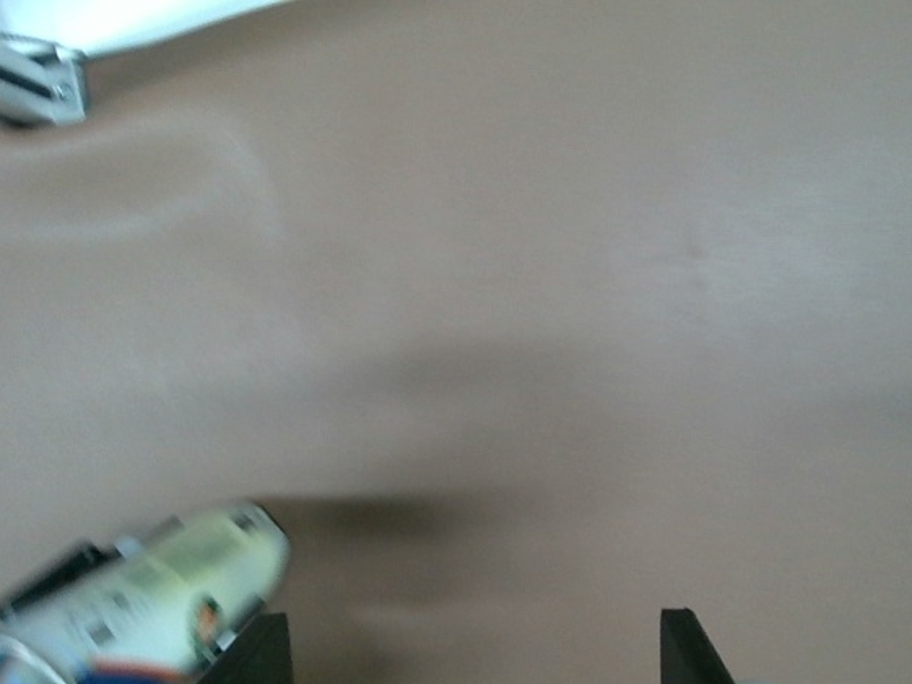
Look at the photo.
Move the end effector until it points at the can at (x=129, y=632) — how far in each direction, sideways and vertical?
left 17.1cm; down 6.9cm
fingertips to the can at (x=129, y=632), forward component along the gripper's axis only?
12.5cm
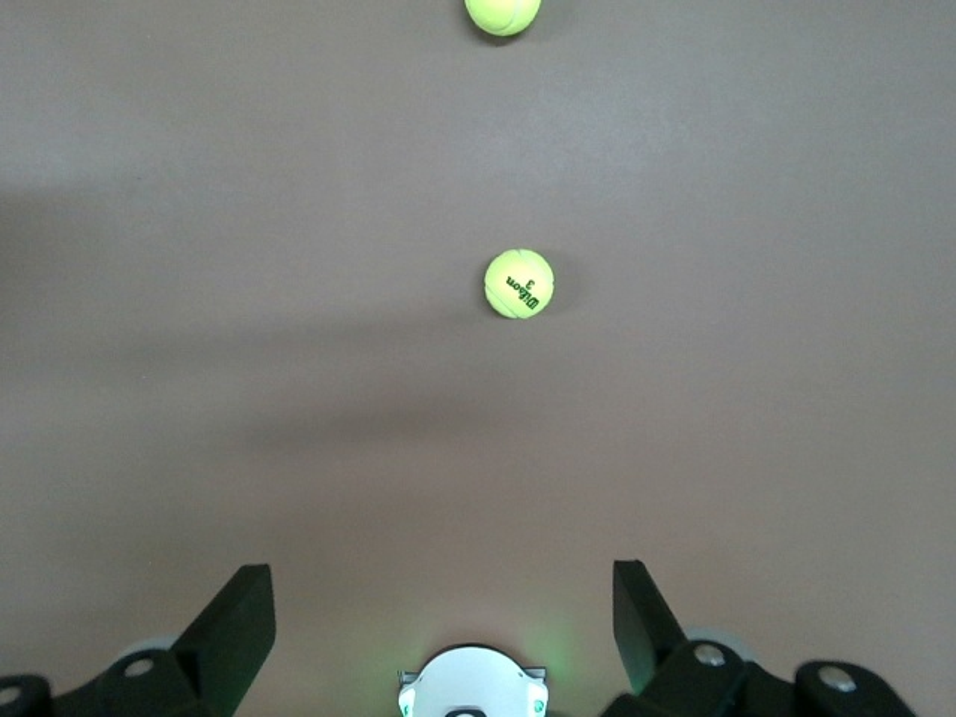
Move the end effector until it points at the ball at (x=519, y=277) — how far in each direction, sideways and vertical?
right 5.0cm; up 9.4cm
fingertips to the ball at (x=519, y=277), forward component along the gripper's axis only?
40.0cm
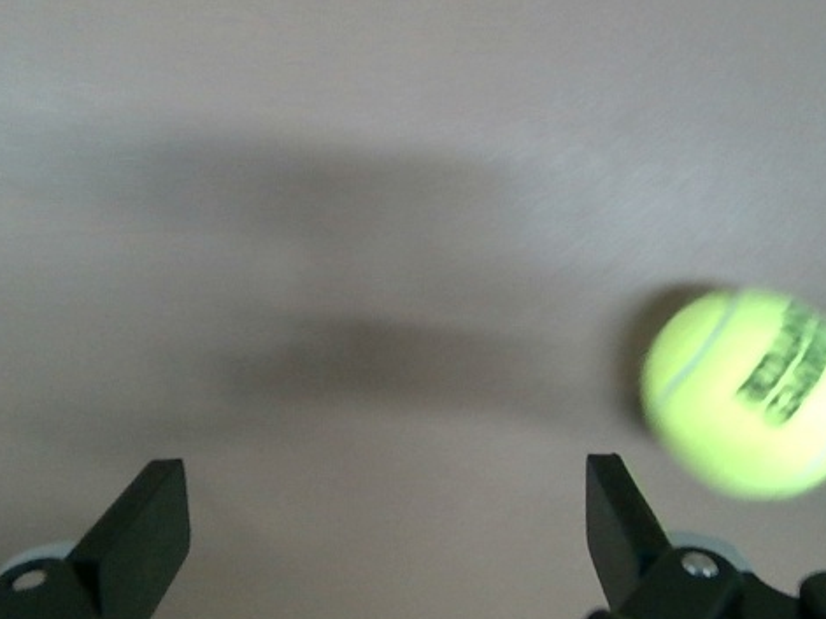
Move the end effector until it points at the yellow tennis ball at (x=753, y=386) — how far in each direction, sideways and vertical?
right 11.2cm; up 0.3cm
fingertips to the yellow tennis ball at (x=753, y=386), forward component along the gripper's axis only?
4.7cm
